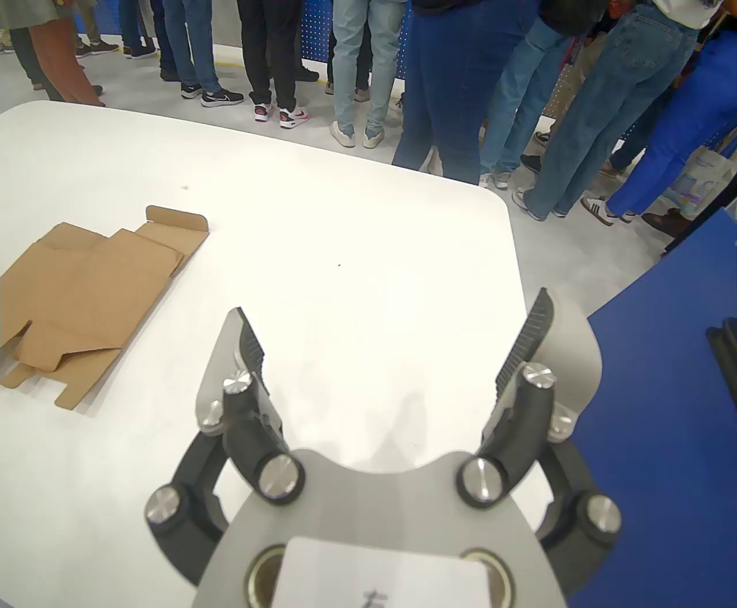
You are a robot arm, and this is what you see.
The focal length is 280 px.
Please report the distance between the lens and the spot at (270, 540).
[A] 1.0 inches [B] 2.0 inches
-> [B] 2.0 inches
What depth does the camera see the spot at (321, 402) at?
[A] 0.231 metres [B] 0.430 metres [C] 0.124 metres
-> [A] 0.231 metres
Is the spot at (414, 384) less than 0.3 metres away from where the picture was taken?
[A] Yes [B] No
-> [A] Yes
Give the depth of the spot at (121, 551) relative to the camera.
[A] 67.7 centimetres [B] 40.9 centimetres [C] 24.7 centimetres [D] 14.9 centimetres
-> [D] 14.9 centimetres
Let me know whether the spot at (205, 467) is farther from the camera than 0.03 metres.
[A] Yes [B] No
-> [A] Yes
